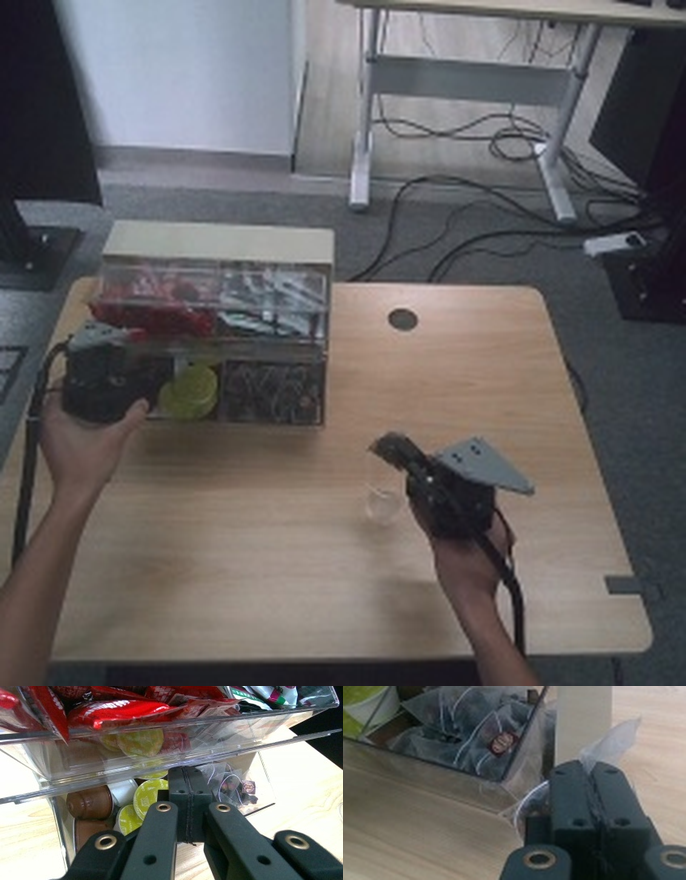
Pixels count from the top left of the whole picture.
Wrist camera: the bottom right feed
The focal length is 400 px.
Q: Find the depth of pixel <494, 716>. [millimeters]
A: The depth is 287 mm.
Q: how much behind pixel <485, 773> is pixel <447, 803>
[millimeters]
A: Around 82 mm deeper.
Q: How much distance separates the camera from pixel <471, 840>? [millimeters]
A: Roughly 311 mm.
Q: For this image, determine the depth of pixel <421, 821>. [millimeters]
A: 335 mm.
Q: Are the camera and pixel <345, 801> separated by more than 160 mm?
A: yep
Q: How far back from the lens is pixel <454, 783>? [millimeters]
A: That's 306 mm.
